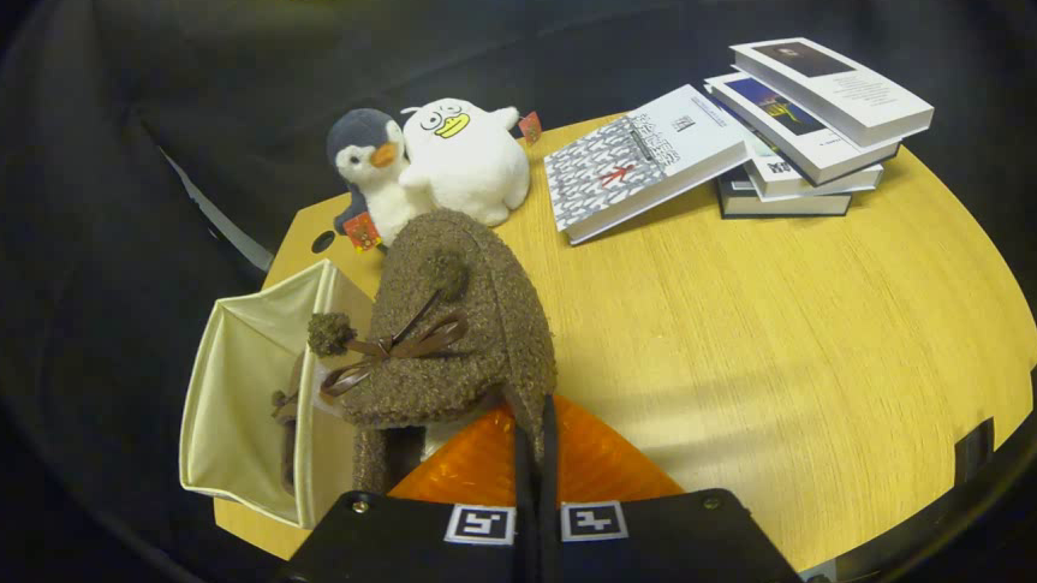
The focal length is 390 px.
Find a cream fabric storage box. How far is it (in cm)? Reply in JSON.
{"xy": [255, 329], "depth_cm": 38.1}
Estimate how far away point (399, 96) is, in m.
0.707
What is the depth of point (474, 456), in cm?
9.8
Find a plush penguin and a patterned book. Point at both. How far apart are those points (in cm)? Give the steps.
Plush penguin: pixel (469, 170), depth ≈ 48.0 cm
Patterned book: pixel (672, 146), depth ≈ 43.0 cm
Difference in the image plane ≈ 24.4 cm
Depth difference = 48.0 - 43.0 = 5.0 cm
Straight-line distance = sqrt(difference in the image plane^2 + depth difference^2) = sqrt(24.4^2 + 5.0^2) = 24.9 cm
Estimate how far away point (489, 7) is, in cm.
58.9
